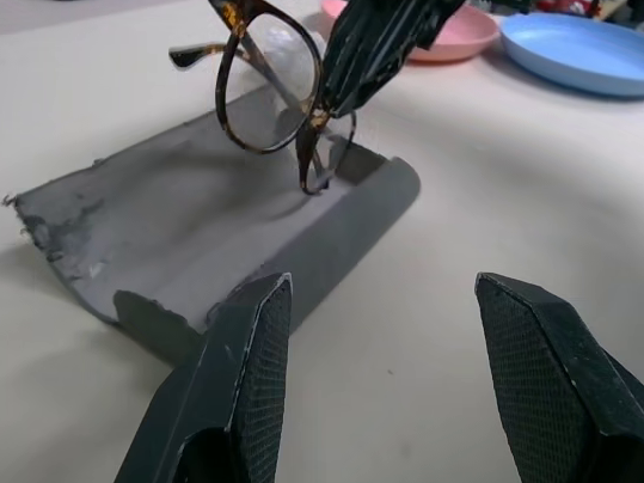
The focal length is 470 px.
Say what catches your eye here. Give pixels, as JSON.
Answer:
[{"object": "glasses", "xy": [271, 84]}]

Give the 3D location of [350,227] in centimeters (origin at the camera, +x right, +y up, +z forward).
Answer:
(1.3, 0.6, 21.6)

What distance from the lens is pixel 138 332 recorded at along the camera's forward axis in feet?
0.59

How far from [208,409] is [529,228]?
0.24 metres

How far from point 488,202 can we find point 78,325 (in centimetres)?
22.0

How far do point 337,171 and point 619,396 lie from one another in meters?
0.22

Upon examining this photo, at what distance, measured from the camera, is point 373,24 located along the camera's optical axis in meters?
0.20

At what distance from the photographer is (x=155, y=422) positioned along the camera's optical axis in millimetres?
63

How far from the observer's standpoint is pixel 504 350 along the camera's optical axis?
0.288 ft

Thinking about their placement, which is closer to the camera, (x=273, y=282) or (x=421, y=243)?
(x=273, y=282)

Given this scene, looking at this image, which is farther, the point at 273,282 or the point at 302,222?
the point at 302,222

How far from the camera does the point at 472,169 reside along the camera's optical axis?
0.30 metres

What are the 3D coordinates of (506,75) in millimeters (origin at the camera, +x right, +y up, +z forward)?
(178, 160, 451)

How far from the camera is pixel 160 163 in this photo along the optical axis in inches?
9.16

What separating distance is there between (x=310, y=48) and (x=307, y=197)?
0.268 feet

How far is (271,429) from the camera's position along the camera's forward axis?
0.257ft

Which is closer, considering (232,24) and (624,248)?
(232,24)

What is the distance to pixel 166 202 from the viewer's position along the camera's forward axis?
229 millimetres
